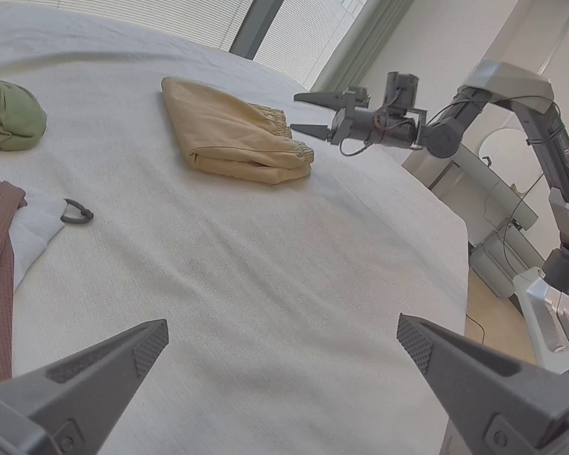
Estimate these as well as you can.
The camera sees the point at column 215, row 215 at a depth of 0.260 m.
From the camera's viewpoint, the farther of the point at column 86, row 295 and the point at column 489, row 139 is the point at column 489, row 139.
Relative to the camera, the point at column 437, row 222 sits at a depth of 0.726 m.
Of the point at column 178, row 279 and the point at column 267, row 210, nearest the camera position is the point at column 178, row 279.
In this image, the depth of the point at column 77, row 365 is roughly 0.050 m.
